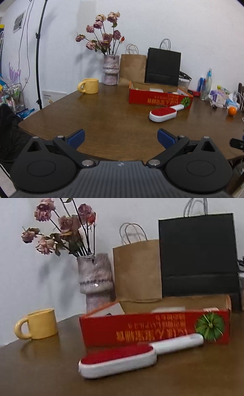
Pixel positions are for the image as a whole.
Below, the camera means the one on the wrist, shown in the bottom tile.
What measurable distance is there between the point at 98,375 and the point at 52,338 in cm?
39.8

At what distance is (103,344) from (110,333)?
3.4 cm

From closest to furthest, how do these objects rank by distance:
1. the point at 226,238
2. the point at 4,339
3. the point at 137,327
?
1. the point at 137,327
2. the point at 226,238
3. the point at 4,339

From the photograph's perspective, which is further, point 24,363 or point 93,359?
point 24,363

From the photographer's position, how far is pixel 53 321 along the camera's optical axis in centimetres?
77.4

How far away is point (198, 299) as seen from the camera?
67.3 cm

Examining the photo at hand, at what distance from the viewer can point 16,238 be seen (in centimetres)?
128.3

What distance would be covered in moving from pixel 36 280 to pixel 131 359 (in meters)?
0.990

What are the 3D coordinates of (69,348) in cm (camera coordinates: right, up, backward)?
(-12.7, -11.8, -58.4)

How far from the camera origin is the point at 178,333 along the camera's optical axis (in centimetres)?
48.9

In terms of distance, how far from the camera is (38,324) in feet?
2.442

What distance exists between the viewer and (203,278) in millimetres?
778

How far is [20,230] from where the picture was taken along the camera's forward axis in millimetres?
1261

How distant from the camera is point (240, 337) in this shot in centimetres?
48.8

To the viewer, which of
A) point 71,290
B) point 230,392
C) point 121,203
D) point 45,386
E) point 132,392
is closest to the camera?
point 230,392

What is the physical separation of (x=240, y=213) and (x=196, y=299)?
0.390 meters

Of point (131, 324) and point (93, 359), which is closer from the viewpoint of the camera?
point (93, 359)

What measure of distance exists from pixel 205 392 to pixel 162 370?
103mm

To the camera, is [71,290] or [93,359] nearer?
[93,359]

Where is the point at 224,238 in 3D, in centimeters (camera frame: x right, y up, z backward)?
(30.5, 19.2, -73.2)

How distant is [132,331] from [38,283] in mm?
864

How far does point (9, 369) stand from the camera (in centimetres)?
51.1

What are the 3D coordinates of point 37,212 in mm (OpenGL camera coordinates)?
(-341, 344, -937)
